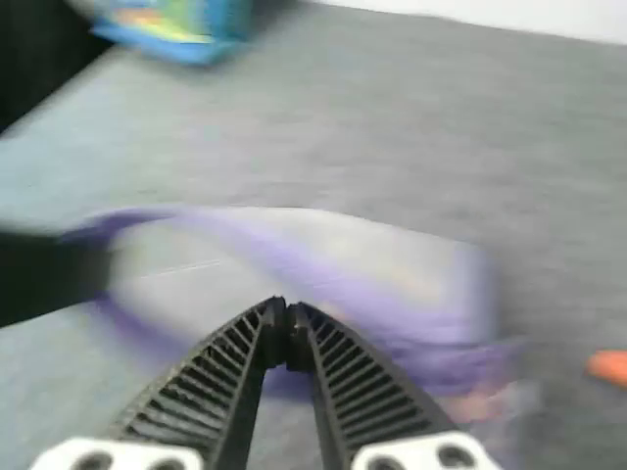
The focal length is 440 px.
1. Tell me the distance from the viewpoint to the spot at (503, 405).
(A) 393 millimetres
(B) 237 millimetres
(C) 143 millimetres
B
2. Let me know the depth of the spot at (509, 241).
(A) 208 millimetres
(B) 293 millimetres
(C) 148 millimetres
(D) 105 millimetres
B
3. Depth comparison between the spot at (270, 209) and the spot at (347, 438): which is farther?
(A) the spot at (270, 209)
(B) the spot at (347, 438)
A
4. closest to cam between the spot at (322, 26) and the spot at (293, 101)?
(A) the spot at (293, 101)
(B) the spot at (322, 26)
A
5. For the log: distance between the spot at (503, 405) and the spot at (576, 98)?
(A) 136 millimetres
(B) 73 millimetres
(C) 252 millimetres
C
